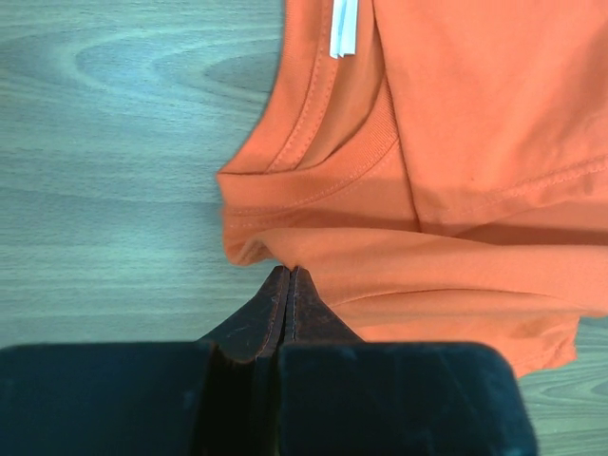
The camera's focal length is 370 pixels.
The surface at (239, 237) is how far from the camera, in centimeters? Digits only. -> 20.0
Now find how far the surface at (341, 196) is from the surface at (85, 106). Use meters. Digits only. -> 0.132
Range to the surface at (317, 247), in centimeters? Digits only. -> 19.5
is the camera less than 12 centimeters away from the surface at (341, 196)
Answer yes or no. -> No
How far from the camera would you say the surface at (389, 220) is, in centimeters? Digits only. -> 21.4
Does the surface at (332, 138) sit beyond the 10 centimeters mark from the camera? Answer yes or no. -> Yes
